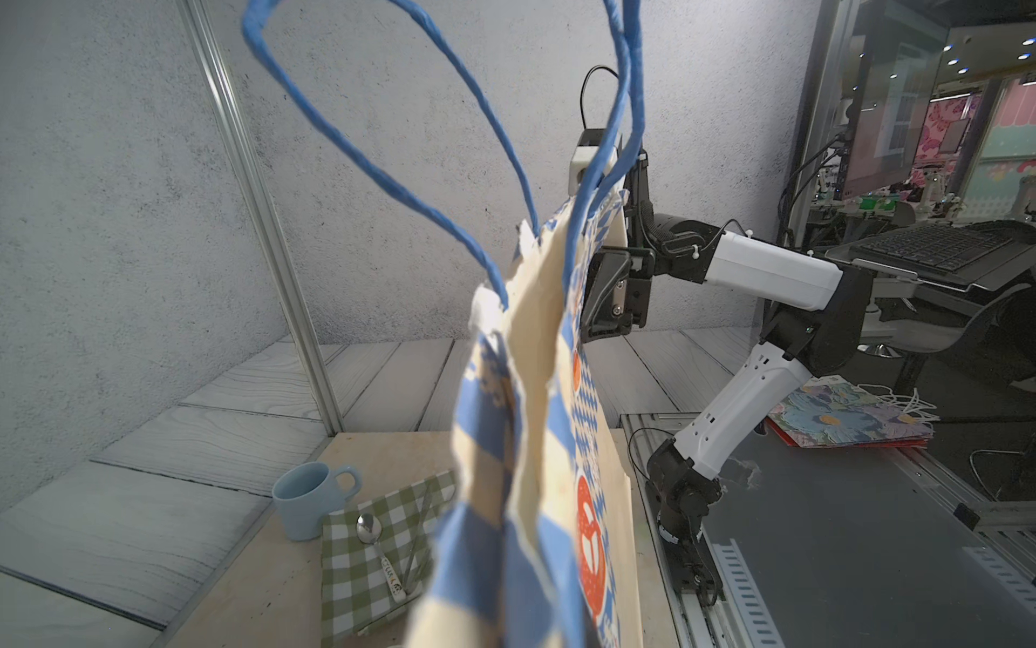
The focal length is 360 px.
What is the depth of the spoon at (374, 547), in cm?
58.1
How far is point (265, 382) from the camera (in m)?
0.721
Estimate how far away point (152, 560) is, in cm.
50.7
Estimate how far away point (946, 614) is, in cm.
47.2
